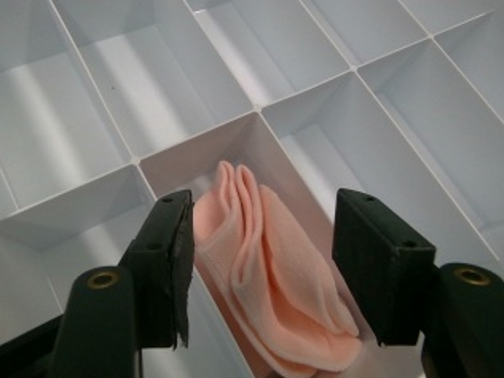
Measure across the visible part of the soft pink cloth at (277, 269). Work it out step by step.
True size ~ 4.0 cm
Edges: (227, 305), (312, 244)
Apparent size = sqrt((312 - 227)**2 + (305 - 244)**2) = 105 px
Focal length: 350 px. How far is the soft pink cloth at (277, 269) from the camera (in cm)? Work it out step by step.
Depth = focal length * true size / apparent size = 350 * 4.0 / 105 = 13.3 cm
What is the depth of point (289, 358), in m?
0.129
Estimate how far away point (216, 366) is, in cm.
16.3
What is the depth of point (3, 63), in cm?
19.5
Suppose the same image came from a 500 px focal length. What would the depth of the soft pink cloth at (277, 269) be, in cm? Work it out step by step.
Depth = focal length * true size / apparent size = 500 * 4.0 / 105 = 19.0 cm
